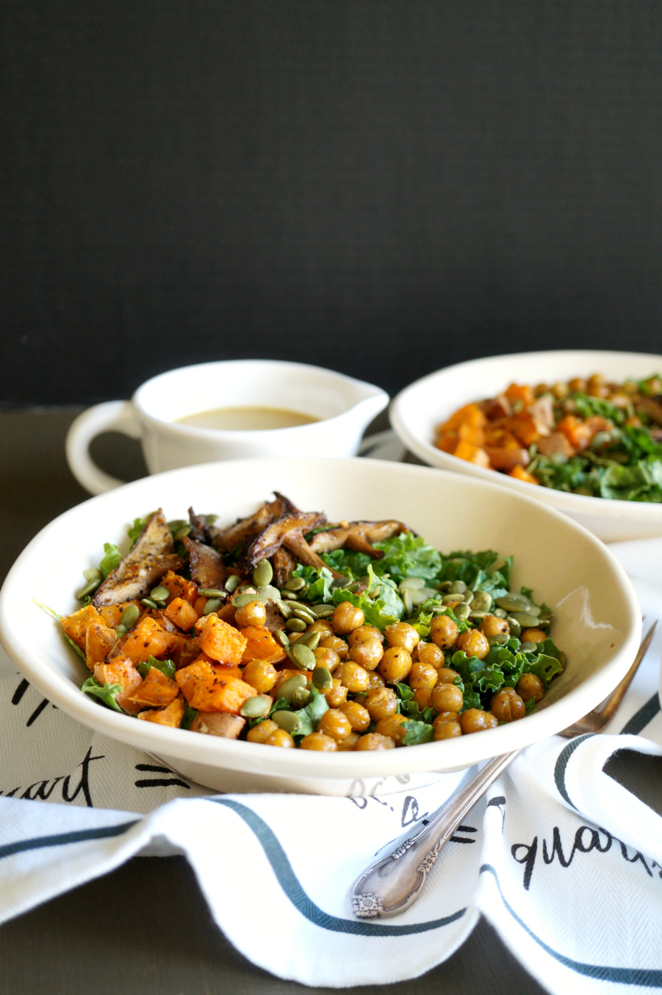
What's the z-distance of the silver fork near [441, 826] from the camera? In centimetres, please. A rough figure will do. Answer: ~39 centimeters.
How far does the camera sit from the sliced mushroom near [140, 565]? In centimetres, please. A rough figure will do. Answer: ~47 centimeters.
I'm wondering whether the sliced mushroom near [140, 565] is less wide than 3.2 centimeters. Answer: Yes.
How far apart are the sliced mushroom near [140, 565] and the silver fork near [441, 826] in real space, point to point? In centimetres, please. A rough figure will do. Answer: ~17 centimeters.
